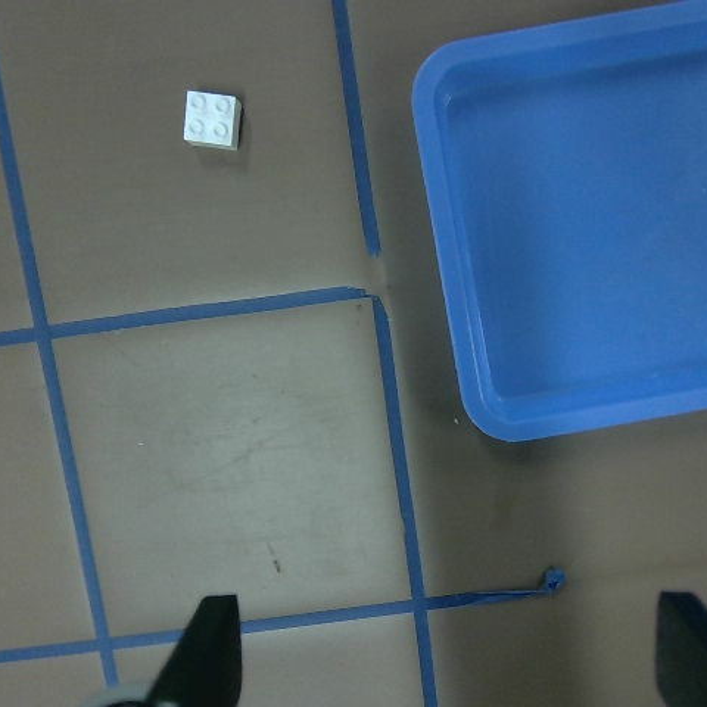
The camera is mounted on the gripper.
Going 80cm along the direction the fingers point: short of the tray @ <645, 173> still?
no
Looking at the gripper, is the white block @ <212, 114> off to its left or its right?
left
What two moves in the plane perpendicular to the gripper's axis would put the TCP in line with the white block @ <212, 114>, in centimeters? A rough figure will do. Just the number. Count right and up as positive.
-14, 18
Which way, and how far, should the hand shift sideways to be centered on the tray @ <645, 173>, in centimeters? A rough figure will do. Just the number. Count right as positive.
16
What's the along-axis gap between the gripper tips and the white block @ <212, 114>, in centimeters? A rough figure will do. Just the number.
31
